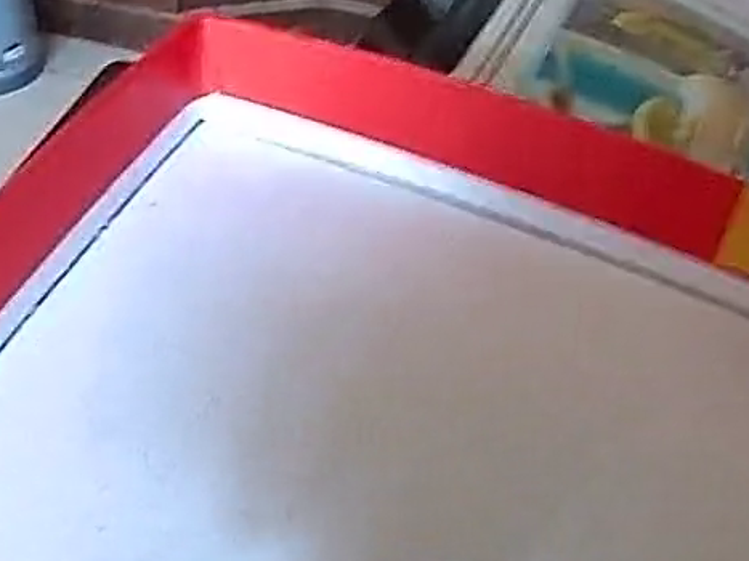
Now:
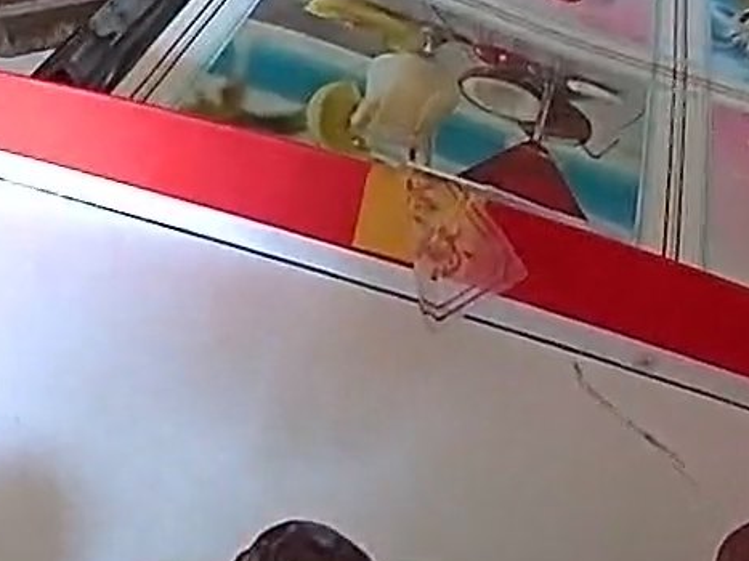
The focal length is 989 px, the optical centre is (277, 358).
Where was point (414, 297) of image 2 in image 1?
out of view
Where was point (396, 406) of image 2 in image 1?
out of view
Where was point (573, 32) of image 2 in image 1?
out of view
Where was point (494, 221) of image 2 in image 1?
out of view
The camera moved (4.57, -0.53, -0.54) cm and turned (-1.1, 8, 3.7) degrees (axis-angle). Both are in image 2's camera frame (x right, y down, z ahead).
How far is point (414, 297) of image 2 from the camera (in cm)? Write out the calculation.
Same point in image 1: out of view, so can't triangulate
Depth ≈ 20.9 cm
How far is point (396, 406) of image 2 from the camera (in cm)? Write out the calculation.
Same point in image 1: out of view, so can't triangulate
Depth ≈ 19.2 cm
